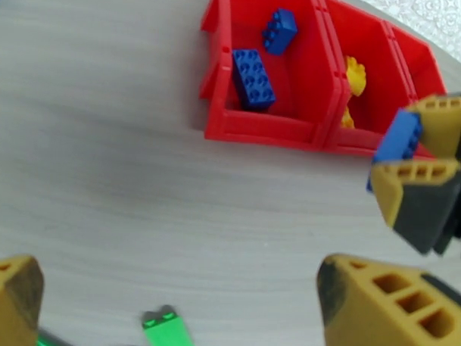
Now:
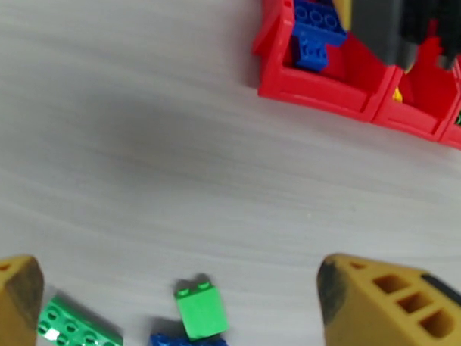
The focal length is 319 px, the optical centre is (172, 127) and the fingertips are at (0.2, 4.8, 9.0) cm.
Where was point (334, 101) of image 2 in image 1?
[281, 135]
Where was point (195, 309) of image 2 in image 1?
[163, 337]
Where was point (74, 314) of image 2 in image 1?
out of view
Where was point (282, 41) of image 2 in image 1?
[222, 86]
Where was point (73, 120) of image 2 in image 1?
[37, 171]
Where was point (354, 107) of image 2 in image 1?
[302, 138]
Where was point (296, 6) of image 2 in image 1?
[236, 51]
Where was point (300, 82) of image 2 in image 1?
[245, 122]
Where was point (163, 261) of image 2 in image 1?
[129, 296]
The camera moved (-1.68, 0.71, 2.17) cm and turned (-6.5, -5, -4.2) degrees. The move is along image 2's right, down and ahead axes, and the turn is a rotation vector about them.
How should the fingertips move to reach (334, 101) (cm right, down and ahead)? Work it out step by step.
Match in image 1: (281, 135)
Lens distortion: too large to triangulate
Depth by eye ≈ 24.9 cm
Right of the camera ≈ 14.1 cm
Down from the camera ≈ -2.3 cm
From the fingertips = (right, down, depth) - fingertips = (14.1, -2.3, 24.9) - (0.2, 4.8, 9.0) = (13.9, -7.1, 15.9) cm
Would the fingertips close on that exact spot? no
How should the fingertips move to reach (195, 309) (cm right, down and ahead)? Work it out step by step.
Match in image 1: (163, 337)
Lens distortion: too large to triangulate
Depth by eye ≈ 20.4 cm
Right of the camera ≈ 1.7 cm
Down from the camera ≈ 13.4 cm
From the fingertips = (right, down, depth) - fingertips = (1.7, 13.4, 20.4) - (0.2, 4.8, 9.0) = (1.5, 8.6, 11.4) cm
Would the fingertips close on that exact spot? no
